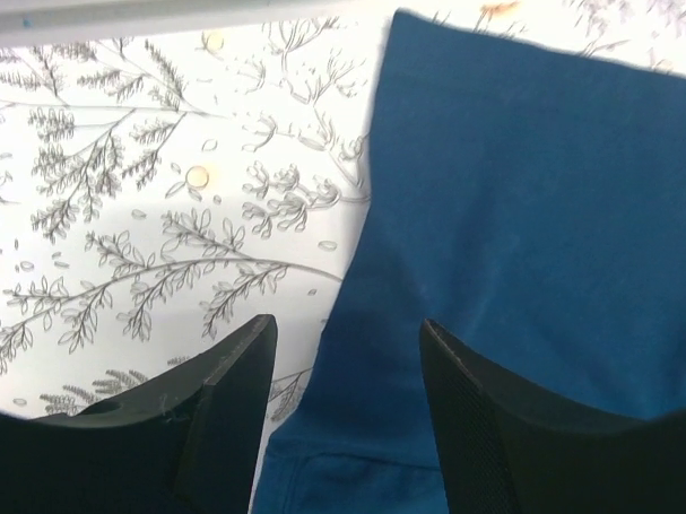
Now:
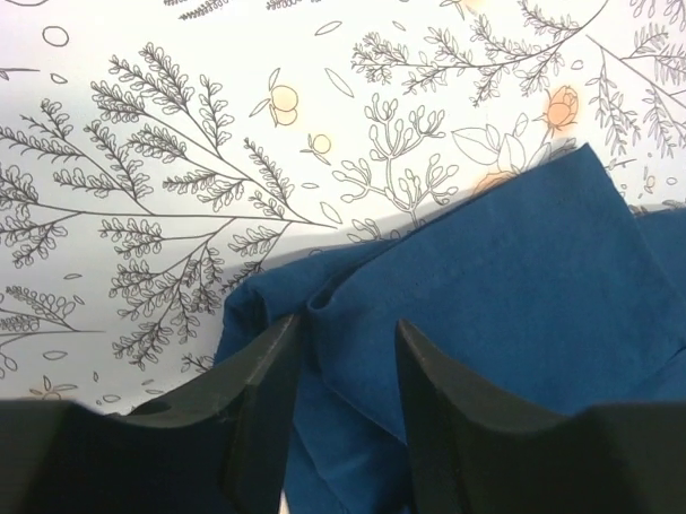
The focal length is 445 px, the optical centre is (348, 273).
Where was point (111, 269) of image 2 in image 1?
out of view
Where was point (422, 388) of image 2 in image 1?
on the gripper
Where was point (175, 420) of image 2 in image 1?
on the gripper
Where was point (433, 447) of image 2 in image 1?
on the gripper
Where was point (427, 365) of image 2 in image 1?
on the gripper
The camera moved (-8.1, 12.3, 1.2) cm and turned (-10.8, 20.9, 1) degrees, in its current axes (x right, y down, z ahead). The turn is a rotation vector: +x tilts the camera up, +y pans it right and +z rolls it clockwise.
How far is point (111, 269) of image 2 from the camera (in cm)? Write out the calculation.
In image 1: out of view, so can't triangulate
Estimated depth ≈ 14.6 cm
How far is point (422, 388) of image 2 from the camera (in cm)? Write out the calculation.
In image 1: it moves with the camera, so can't triangulate
Estimated depth ≈ 9.1 cm
